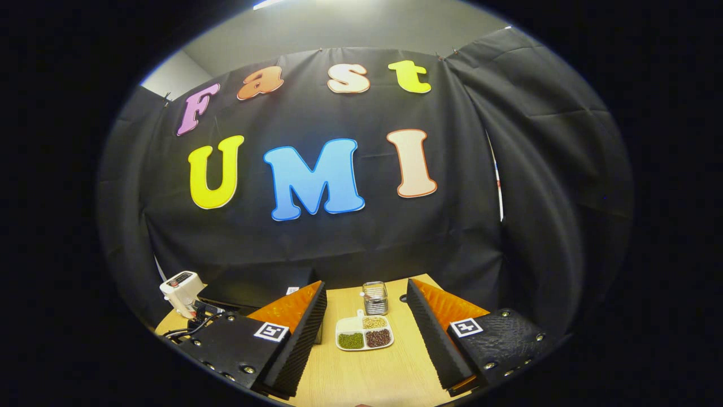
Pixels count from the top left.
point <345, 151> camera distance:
0.588 m
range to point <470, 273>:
0.636 m
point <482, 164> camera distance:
0.587 m
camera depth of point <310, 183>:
0.582 m
